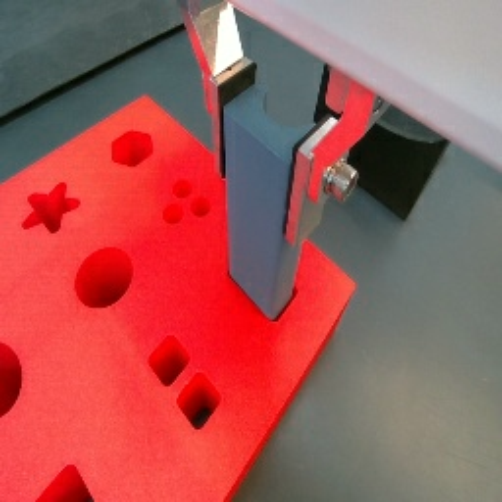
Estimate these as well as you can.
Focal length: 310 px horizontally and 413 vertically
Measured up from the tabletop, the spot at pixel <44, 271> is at 4.9 cm.
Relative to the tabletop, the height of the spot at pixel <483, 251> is 0.0 cm.
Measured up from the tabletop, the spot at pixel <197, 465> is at 4.8 cm.
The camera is 21.3 cm above the tabletop.
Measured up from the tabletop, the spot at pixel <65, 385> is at 4.9 cm.
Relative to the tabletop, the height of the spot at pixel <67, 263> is 4.9 cm.
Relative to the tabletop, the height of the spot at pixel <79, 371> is 4.9 cm.
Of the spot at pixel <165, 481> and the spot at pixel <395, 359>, the spot at pixel <395, 359> is lower.
